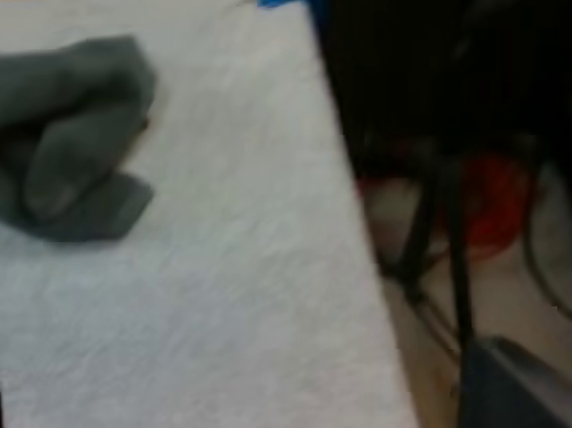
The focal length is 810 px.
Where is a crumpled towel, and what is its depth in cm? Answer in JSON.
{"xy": [31, 134], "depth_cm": 54.3}
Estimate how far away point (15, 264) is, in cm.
52.7
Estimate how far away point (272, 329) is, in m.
0.491
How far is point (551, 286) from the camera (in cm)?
129.9
